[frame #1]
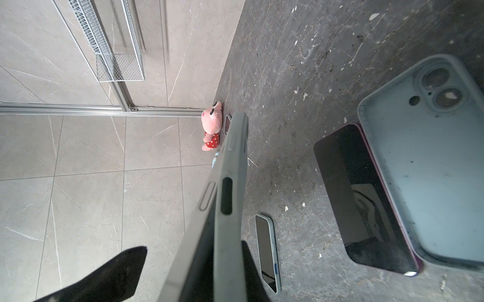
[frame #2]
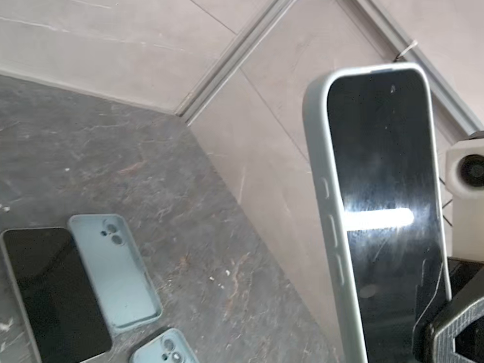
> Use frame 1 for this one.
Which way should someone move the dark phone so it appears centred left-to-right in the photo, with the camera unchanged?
left
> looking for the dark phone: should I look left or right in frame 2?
left
